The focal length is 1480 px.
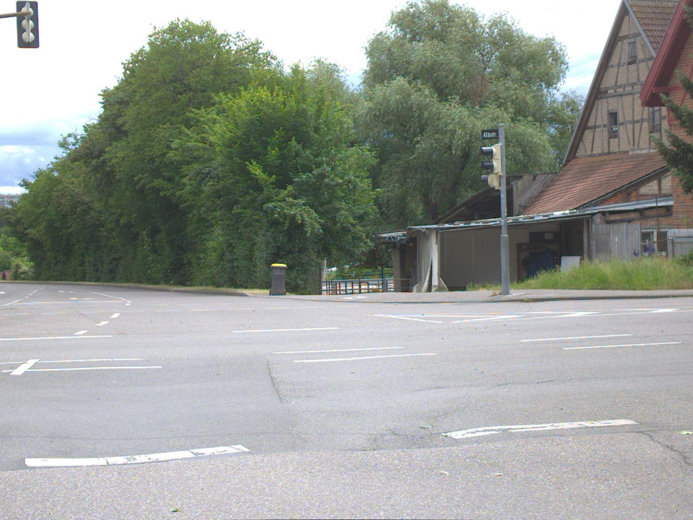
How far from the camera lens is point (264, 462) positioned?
31.3ft

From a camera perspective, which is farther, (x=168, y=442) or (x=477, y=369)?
(x=477, y=369)

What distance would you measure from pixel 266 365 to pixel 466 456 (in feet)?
19.4

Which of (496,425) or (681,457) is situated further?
(496,425)

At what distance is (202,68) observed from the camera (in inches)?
2868

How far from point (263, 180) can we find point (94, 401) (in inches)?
1442

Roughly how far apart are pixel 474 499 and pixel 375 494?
60cm

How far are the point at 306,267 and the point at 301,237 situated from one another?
100 centimetres

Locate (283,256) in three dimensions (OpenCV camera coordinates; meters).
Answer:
(-2.04, -0.12, 47.93)

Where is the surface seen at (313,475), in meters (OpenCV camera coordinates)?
(-0.20, 1.29, 8.99)

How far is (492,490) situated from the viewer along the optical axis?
27.5ft

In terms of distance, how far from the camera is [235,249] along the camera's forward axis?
2405 inches

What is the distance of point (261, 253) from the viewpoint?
5162 centimetres

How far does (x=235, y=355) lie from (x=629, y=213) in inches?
1423

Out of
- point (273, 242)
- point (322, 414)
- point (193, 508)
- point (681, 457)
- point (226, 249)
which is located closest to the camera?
point (193, 508)

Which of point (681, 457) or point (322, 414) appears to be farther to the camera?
point (322, 414)

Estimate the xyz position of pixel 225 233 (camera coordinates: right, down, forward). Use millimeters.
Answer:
(-5340, -1139, 65333)

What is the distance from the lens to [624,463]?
9.25m

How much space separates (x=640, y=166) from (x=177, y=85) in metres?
29.8

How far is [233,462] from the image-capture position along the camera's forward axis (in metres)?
9.59

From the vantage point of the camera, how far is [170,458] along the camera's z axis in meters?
9.84

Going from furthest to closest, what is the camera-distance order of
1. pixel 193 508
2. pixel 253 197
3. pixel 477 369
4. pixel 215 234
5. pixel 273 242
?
1. pixel 215 234
2. pixel 253 197
3. pixel 273 242
4. pixel 477 369
5. pixel 193 508

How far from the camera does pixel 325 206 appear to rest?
1889 inches
